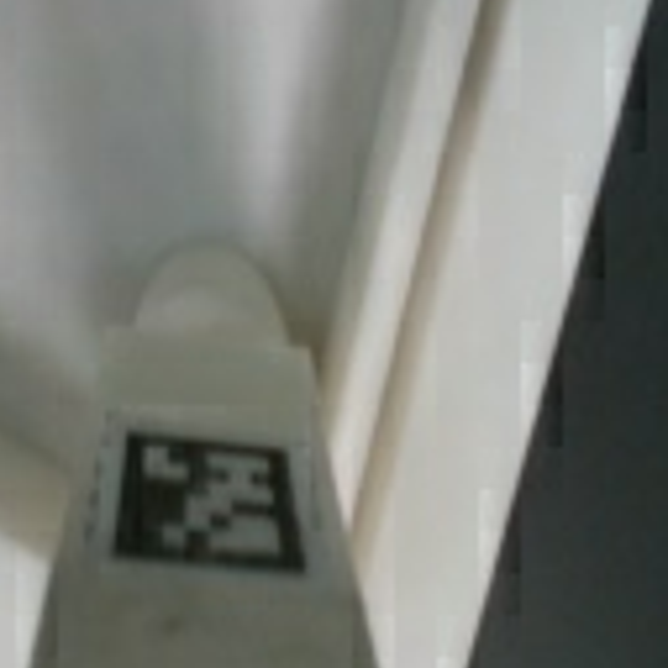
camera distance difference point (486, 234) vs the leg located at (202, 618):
61 millimetres
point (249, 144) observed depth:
154 millimetres
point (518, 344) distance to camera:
137 millimetres
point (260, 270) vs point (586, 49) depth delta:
24 millimetres
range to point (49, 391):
154 millimetres
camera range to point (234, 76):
152 millimetres
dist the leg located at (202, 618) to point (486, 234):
74 millimetres
